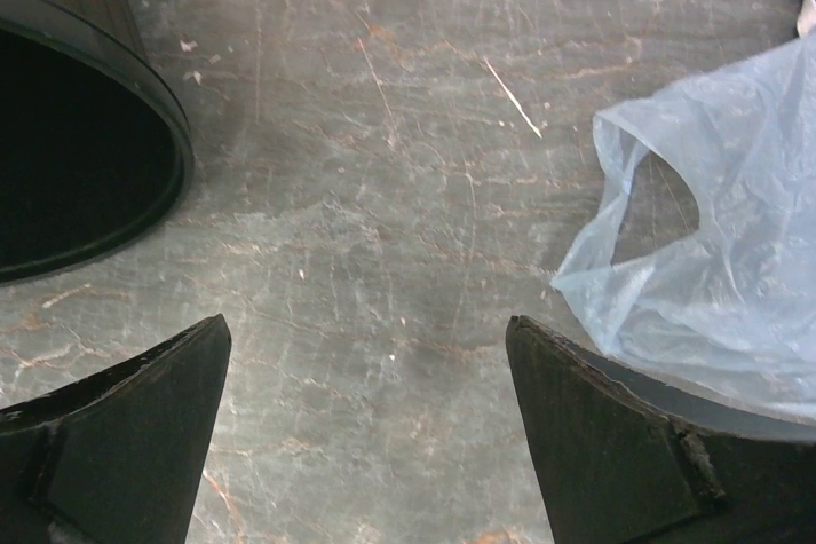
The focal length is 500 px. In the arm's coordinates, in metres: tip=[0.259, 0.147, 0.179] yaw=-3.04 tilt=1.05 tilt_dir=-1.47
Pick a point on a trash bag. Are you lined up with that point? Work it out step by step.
Trash bag: at (726, 312)
Where the gripper would land if lowered straight down: (370, 340)
Error right in the picture ≈ 0.177 m
Error up in the picture ≈ 0.011 m
Picture right, in the arm's axes = (cos(yaw), sin(yaw)) = (cos(-3.04), sin(-3.04)) = (-0.995, -0.101)
Picture up, in the arm's axes = (-sin(yaw), cos(yaw)) = (0.101, -0.995)
Move = error right × picture right + error up × picture up = 0.177 × (-0.995, -0.101) + 0.011 × (0.101, -0.995) = (-0.175, -0.029) m
Goal = tip + move = (0.259, 0.147) + (-0.175, -0.029) = (0.084, 0.118) m
Length of the move = √((-0.175)² + (-0.029)²) = 0.177 m
Lined up (within 0.02 m)? 0.177 ≥ 0.02, so no
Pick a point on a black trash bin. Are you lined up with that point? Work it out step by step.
Black trash bin: at (41, 149)
Where the gripper would land if lowered straight down: (370, 340)
Error right in the picture ≈ -0.221 m
Error up in the picture ≈ 0.126 m
Picture right, in the arm's axes = (cos(yaw), sin(yaw)) = (cos(-3.04), sin(-3.04)) = (-0.995, -0.101)
Picture up, in the arm's axes = (-sin(yaw), cos(yaw)) = (0.101, -0.995)
Move = error right × picture right + error up × picture up = -0.221 × (-0.995, -0.101) + 0.126 × (0.101, -0.995) = (0.233, -0.103) m
Goal = tip + move = (0.259, 0.147) + (0.233, -0.103) = (0.492, 0.044) m
Length of the move = √(0.233² + (-0.103)²) = 0.255 m
Lined up (within 0.02 m)? 0.255 ≥ 0.02, so no
